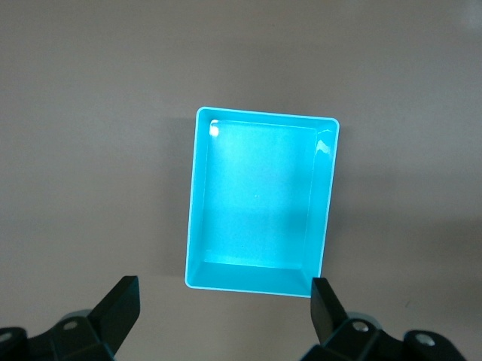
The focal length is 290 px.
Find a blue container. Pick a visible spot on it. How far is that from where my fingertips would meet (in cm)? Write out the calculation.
Where the fingertips would meet: pixel (225, 293), depth ≈ 16.4 cm
Blue container: pixel (263, 165), depth ≈ 59.7 cm
Forward = object depth - fingertip depth = 59.7 - 16.4 = 43.3 cm
Right of the fingertips ≈ 5.2 cm
Down from the fingertips ≈ -9.9 cm
Distance = sqrt(forward^2 + right^2 + down^2) = sqrt(43.3^2 + 5.2^2 + (-9.9)^2) = 44.7 cm
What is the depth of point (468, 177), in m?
0.607
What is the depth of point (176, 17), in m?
0.560
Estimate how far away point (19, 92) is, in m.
0.573
